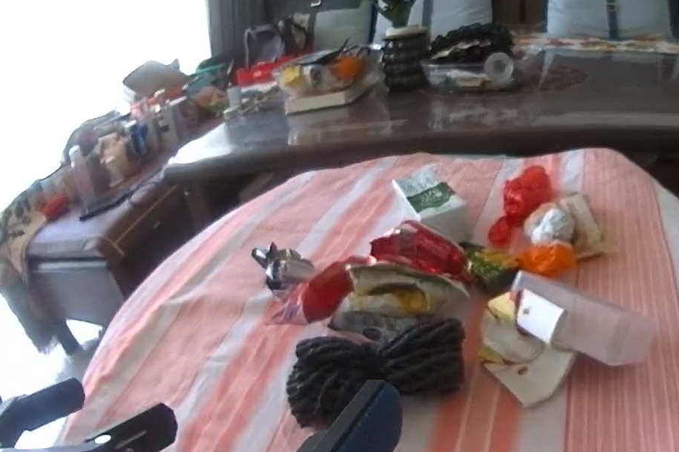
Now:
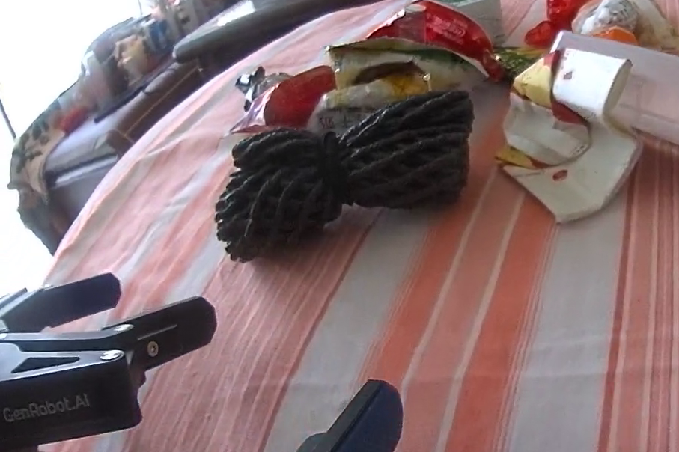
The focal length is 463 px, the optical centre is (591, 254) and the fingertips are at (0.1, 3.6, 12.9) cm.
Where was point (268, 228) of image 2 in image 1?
[331, 410]
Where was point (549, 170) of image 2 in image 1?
[515, 366]
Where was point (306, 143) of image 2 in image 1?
[353, 353]
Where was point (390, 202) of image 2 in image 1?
[413, 393]
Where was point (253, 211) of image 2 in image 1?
[320, 398]
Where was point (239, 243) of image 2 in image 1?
[309, 418]
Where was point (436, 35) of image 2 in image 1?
[426, 253]
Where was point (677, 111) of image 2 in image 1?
[597, 337]
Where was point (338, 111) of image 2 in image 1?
[360, 313]
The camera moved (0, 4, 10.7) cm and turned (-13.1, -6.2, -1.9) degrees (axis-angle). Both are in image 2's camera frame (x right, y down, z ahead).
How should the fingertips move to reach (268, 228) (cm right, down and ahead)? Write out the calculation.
Same point in image 1: (331, 410)
Lens distortion: significant, but it mostly cancels in the depth
With the camera's turn undone = (331, 410) rotated by (13.1, 6.2, 1.9) degrees = (400, 287)
Shift in x = 400 - 268 = 132 px
Pixels from centre = 400 - 591 = -191 px
Depth = (focal length × move right - pixels from centre × move ahead) / shift = (463 × 0 - (-191) × 10.7) / 132 = (0 - (-2043.7)) / 132 = 2043.7 / 132 = 15.5 cm
Right of the camera ≈ -13.1 cm
Down from the camera ≈ -1.0 cm
From the fingertips = (right, down, depth) - fingertips = (-13.1, -1.0, 15.5) - (0.1, 3.6, 12.9) = (-13.2, -4.6, 2.6) cm
Between the fingers? no
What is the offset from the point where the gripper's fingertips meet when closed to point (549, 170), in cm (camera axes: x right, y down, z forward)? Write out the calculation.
Same point in image 1: (515, 366)
Lens distortion: small
With the camera's turn undone = (515, 366) rotated by (13.1, 6.2, 1.9) degrees = (566, 256)
Shift in y = 256 - 170 = 86 px
Pixels from centre = 256 - 254 = 2 px
Depth = (focal length × move down - pixels from centre × move ahead) / shift = (463 × 4 - 2 × 10.7) / 86 = (1852 - 21.4) / 86 = 1830.6 / 86 = 21.3 cm
Right of the camera = (x - centre x) × depth / focal length = (549 - 591) × 21.3 / 463 = -1.9 cm
Down from the camera = (y - centre y) × depth / focal length = (170 - 254) × 21.3 / 463 = -3.9 cm
From the fingertips = (right, down, depth) - fingertips = (-1.9, -3.9, 21.3) - (0.1, 3.6, 12.9) = (-2.0, -7.5, 8.4) cm
Between the fingers? no
